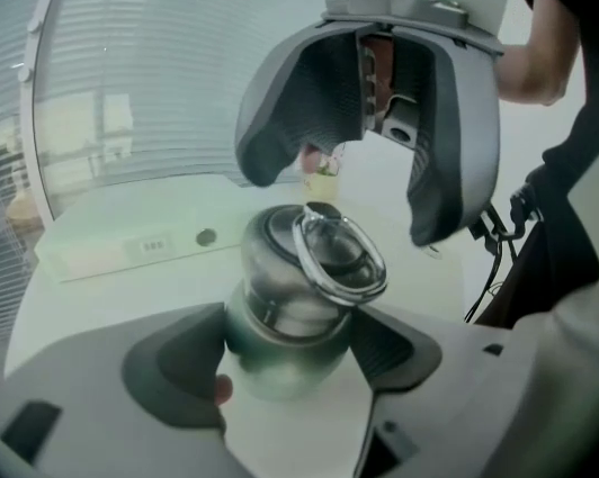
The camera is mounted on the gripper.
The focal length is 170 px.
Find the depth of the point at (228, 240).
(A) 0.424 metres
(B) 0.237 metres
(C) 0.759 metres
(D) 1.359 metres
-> B
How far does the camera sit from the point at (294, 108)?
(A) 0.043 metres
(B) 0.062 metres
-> B
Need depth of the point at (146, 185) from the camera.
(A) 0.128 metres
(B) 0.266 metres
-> B
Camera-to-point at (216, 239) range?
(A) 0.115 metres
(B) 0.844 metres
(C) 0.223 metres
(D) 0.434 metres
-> C
